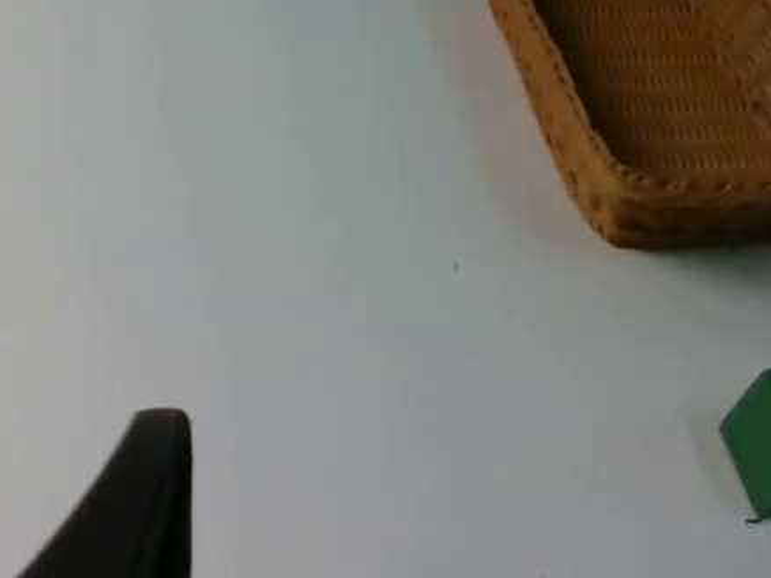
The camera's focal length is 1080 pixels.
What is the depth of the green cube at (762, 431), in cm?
49.5
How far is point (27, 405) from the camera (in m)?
0.508
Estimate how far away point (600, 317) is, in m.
0.581
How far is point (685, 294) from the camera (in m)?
0.599
